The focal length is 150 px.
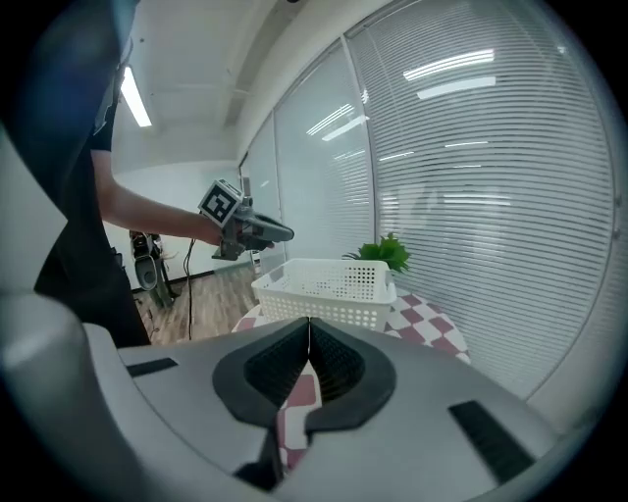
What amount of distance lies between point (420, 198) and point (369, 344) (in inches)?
26.71

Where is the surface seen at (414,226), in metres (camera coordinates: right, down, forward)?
(0.445, -0.089, 0.577)

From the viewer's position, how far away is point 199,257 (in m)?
2.711

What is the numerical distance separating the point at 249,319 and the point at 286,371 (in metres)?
0.565

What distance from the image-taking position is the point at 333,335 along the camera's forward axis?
8.0cm

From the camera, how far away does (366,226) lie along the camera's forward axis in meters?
0.773

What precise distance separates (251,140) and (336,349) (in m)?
2.777

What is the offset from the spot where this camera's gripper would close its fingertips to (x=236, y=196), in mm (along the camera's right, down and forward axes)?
(-129, -143, 132)

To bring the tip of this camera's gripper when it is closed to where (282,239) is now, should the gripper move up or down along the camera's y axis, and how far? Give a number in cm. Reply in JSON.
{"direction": "up", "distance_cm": 6.9}

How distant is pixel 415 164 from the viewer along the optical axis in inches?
19.97

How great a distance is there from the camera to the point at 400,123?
493mm

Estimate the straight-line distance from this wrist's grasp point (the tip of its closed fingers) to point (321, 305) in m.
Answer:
0.213

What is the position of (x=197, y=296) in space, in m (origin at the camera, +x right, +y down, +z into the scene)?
(-1.929, 0.827, 2.037)

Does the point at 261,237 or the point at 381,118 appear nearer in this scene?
the point at 261,237

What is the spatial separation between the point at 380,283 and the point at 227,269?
3435mm

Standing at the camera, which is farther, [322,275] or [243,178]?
[243,178]

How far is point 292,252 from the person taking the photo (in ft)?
5.009

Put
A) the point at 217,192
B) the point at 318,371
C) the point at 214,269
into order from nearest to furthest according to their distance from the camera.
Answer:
the point at 318,371
the point at 217,192
the point at 214,269

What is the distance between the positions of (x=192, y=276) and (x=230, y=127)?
3.405 metres

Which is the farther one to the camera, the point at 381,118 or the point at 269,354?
the point at 381,118

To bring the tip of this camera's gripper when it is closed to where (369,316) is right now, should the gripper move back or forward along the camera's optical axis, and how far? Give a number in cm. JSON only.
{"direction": "forward", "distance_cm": 16.5}

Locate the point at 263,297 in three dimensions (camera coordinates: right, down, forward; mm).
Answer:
(-130, 132, 365)

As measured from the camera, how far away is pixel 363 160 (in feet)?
2.267

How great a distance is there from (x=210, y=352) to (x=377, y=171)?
82.7 centimetres

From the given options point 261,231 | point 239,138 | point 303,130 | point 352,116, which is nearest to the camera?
point 261,231

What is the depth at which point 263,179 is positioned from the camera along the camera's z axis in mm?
1813

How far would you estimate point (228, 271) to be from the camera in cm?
309.1
